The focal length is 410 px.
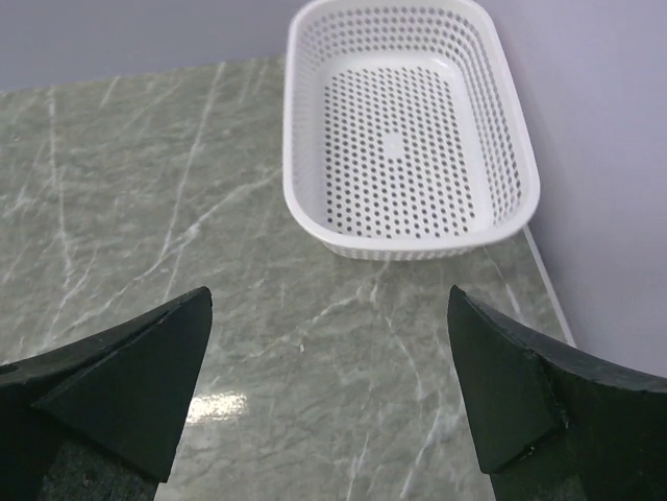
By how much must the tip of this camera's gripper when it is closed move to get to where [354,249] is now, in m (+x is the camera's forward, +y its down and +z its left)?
(0.228, -0.017, -0.017)

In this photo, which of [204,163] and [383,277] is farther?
[204,163]

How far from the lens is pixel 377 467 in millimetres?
359

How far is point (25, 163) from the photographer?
20.24 inches

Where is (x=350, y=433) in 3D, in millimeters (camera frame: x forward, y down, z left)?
(371, 168, -8)

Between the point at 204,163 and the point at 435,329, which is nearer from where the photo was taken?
the point at 435,329

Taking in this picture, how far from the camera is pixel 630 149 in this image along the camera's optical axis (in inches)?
12.79

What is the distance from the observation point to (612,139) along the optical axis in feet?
1.122

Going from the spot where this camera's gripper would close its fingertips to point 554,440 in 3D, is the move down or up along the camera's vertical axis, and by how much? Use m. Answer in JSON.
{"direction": "down", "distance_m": 0.017}

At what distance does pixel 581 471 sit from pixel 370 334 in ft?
1.134

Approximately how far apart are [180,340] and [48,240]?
0.449 m

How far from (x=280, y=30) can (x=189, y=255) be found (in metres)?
0.337

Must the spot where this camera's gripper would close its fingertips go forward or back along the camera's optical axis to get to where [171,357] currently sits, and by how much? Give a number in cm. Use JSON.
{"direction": "back", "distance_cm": 3.3}

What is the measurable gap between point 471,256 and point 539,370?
0.378 m

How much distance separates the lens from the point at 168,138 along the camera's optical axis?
52.6cm

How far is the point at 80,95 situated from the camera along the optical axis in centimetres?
56.2

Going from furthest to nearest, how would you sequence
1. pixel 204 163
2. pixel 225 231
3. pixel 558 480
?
pixel 204 163 > pixel 225 231 > pixel 558 480

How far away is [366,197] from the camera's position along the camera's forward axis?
471 mm

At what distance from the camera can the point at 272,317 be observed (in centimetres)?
42.0

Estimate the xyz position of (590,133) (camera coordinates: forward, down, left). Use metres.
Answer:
(0.367, -0.104, -0.225)

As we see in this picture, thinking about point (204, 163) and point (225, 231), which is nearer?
point (225, 231)

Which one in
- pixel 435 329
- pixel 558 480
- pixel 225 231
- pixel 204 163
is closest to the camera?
pixel 558 480

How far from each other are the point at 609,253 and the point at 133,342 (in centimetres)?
39.7

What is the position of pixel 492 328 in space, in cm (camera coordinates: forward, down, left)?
(10.5, 2.1, -3.9)

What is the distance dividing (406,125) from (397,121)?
0.53 inches

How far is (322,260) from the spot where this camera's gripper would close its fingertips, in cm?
29.8

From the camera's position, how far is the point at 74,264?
1.479ft
